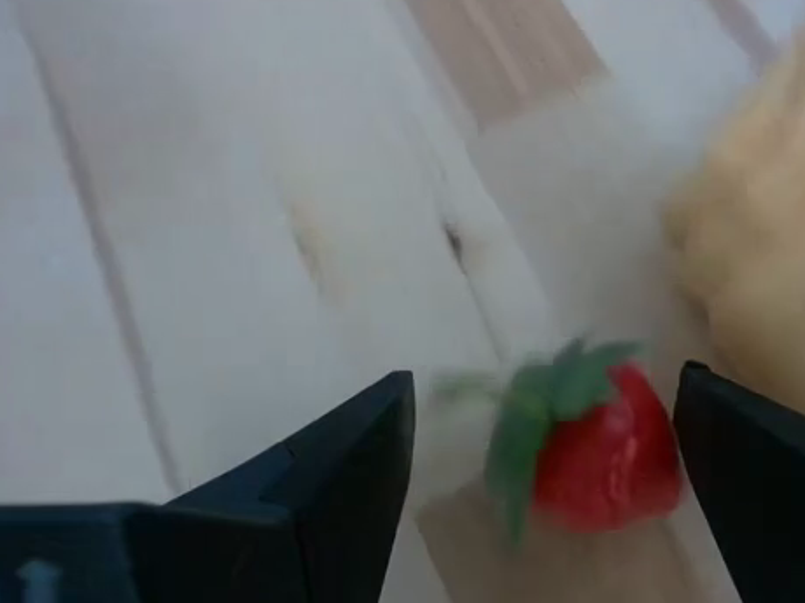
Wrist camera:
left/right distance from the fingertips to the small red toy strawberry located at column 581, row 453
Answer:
Right by 0.7 centimetres.
